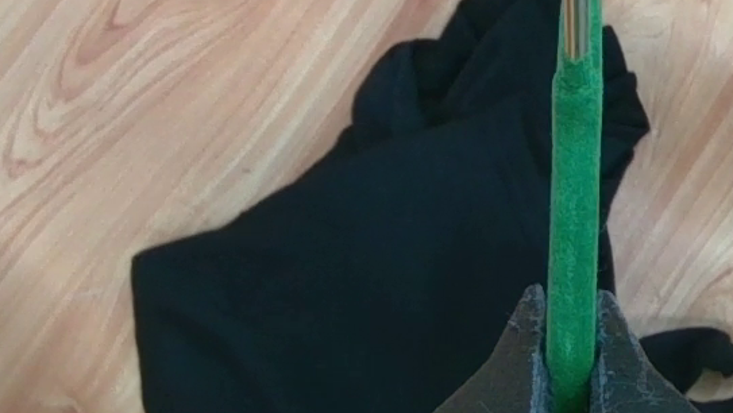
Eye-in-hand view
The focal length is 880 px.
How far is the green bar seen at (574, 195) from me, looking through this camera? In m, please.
Its depth is about 0.11 m.
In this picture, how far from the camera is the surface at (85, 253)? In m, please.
It's about 0.41 m away.
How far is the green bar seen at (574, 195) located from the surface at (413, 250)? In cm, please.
Around 24 cm.
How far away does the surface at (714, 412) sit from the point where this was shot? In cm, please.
That's 34 cm.
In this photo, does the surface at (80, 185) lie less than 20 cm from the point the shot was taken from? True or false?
false
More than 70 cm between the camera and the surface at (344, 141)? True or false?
false
